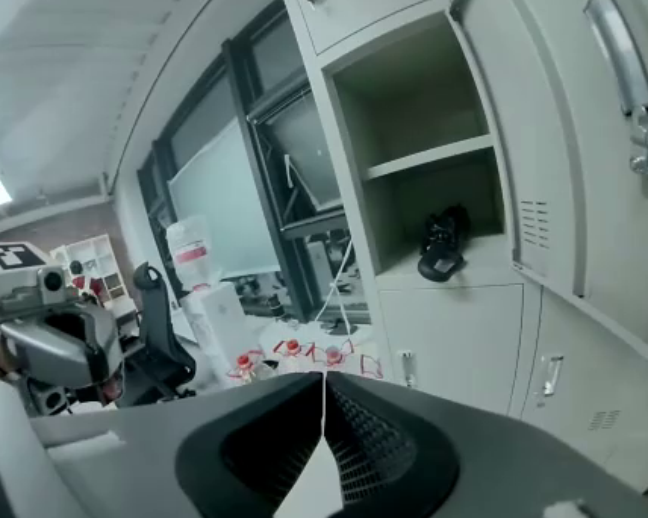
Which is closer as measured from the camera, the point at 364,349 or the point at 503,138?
the point at 503,138

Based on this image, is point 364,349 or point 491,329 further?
point 364,349

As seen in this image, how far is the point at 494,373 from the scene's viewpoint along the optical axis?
35.0cm

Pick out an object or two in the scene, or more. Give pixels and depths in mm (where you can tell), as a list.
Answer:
- locker door [553, 141]
- umbrella [445, 241]: 408 mm

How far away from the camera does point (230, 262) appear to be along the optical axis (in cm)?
200.9

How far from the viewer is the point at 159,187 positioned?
7.737 feet

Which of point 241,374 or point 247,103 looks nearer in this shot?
point 241,374

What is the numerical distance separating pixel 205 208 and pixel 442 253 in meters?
2.18

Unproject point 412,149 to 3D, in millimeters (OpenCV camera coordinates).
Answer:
(283, -354, 667)

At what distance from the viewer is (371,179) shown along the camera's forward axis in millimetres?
471

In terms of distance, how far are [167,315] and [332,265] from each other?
1.08 m

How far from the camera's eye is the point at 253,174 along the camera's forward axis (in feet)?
4.69

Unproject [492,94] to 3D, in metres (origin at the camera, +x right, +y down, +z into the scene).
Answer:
(0.235, -0.233, 0.236)

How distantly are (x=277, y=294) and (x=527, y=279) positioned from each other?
1669 mm

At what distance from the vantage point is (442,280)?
324mm

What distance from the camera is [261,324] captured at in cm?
176.3

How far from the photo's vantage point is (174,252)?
4.264ft

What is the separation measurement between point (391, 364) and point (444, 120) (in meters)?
0.70
